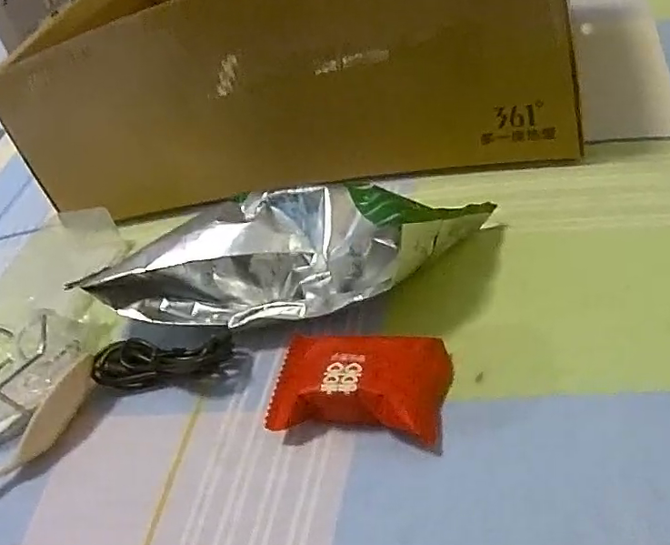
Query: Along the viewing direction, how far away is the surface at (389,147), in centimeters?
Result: Depth: 36.0cm.
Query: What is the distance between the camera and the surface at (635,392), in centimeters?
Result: 22.3cm or so.
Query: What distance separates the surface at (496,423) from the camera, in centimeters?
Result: Maybe 23.2cm.
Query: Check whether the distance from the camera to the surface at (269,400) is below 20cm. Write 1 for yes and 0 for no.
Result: 0
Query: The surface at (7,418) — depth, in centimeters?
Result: Its depth is about 30.5cm.
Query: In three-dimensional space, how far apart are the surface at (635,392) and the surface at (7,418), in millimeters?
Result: My estimate is 284mm.
